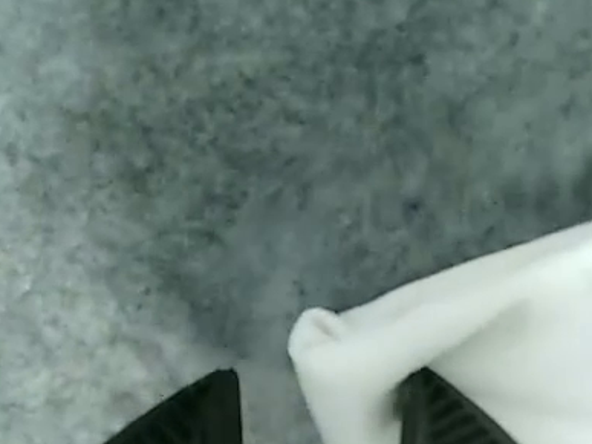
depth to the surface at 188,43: 11.3 centimetres.
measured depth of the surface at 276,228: 12.2 centimetres.
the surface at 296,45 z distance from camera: 11.4 centimetres.
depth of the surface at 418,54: 11.5 centimetres.
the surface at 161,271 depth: 12.4 centimetres.
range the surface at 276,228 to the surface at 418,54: 3.7 centimetres.
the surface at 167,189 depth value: 12.0 centimetres.
